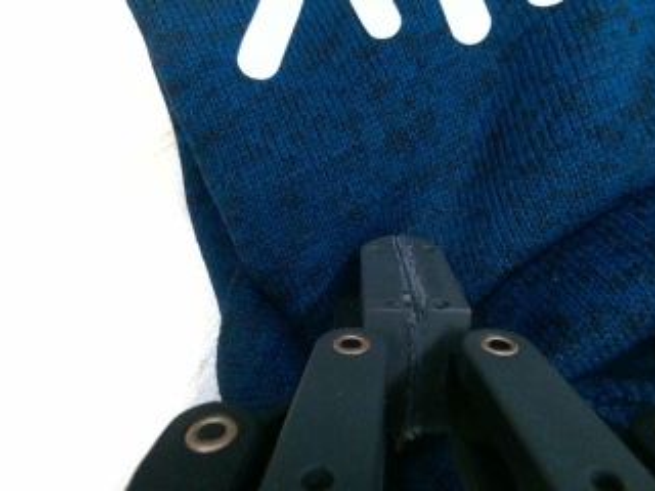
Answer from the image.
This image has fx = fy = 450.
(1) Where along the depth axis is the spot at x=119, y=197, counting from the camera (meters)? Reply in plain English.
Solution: Relative to the camera, the spot at x=119, y=197 sits at a depth of 0.139 m.
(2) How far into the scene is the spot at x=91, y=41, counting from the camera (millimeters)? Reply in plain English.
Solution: From the lens, the spot at x=91, y=41 is about 159 mm away.
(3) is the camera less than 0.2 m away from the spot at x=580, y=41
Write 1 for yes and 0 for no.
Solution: 1
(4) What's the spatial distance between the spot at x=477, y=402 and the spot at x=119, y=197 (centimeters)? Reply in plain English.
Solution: The direct distance between the spot at x=477, y=402 and the spot at x=119, y=197 works out to 11.9 cm.
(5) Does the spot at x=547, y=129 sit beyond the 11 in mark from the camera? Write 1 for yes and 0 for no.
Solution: 0
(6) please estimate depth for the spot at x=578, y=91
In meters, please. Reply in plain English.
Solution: Looking through the camera, the spot at x=578, y=91 is about 0.114 m away.
